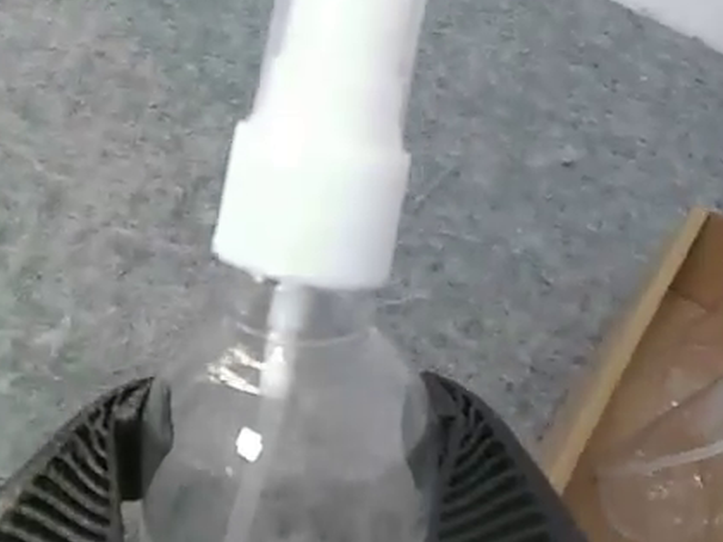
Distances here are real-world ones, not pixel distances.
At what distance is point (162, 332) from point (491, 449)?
21.7 cm

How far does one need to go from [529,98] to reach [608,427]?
16.5cm

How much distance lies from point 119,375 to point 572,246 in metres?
0.20

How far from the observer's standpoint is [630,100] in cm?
39.2

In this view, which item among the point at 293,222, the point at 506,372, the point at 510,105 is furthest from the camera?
the point at 510,105

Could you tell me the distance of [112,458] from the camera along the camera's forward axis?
0.324 feet

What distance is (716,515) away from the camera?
29.3cm

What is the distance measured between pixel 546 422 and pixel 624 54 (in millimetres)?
210

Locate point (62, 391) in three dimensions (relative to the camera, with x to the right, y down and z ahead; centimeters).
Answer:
(-11.1, 4.5, 28.5)

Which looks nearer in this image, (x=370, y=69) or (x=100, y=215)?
(x=370, y=69)

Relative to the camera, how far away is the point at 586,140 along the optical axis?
0.38 m

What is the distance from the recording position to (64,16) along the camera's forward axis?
37.6 centimetres

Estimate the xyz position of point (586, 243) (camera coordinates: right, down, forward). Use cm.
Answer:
(9.8, -1.2, 34.6)

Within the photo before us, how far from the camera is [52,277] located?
307 millimetres

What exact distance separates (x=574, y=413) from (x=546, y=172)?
137mm

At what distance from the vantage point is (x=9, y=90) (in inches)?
13.77

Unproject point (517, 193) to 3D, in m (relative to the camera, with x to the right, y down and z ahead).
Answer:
(0.070, -0.035, 0.355)

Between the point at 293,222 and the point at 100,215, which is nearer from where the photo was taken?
the point at 293,222

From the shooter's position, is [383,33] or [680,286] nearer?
[383,33]

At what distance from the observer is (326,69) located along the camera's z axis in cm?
9.2

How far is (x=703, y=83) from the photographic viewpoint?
404 mm

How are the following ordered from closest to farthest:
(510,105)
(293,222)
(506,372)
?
(293,222) → (506,372) → (510,105)

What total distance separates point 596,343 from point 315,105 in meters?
0.26
